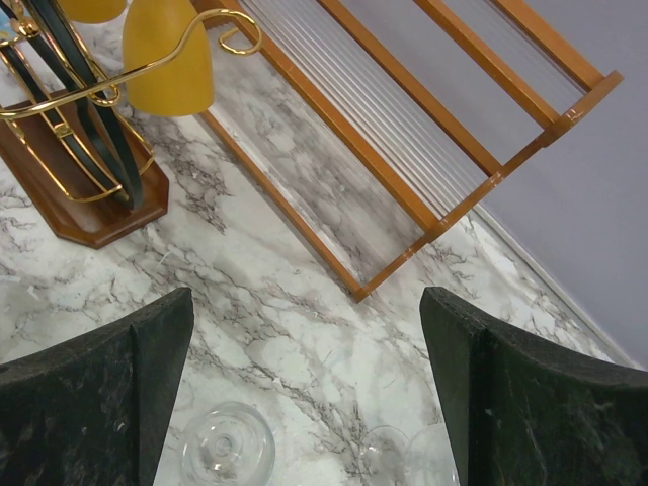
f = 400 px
depth from camera for the point at <619, 98>
No need to be exact.
446 millimeters from the camera.
Okay, the point at <59, 396> versus the point at <299, 334>: which one's closer to the camera?
It's the point at <59, 396>.
whats closer to the camera the point at <66, 105> or the point at <377, 151>
The closer one is the point at <377, 151>.
Give me the depth of the point at <249, 378>. No need to be exact.
Estimated at 439 millimeters.
Give the depth of the point at <401, 50> relative to the camera. No need to be exact.
It's roughly 567 millimeters from the lens.
Say how far the point at <249, 378> is from the point at <401, 50>. No need to be exact.
Roughly 485 millimeters.
